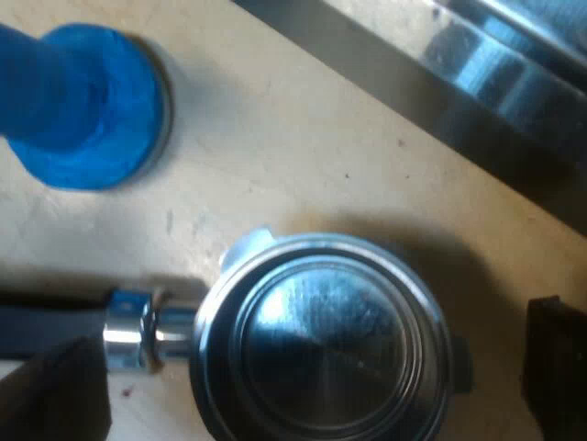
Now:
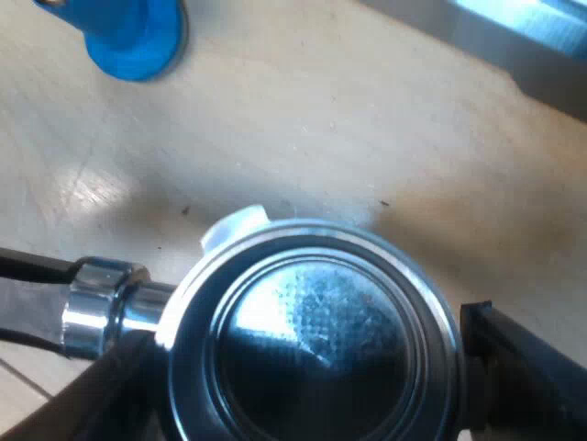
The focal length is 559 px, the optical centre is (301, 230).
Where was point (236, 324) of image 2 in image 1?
moved
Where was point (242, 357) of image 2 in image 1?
moved
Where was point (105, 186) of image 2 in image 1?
hidden
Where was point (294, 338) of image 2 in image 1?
moved
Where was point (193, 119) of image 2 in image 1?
[162, 260]
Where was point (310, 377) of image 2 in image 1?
moved
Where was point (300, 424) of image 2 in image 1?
moved
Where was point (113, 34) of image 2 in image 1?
[39, 136]
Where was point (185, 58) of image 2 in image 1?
[162, 165]
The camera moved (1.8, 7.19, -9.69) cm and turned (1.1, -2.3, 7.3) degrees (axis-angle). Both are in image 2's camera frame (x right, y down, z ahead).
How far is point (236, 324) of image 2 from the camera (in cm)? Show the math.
Match in image 1: it moved, so can't triangulate
Depth ≈ 11.5 cm
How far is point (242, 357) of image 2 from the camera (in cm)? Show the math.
Match in image 1: it moved, so can't triangulate
Depth ≈ 11.5 cm
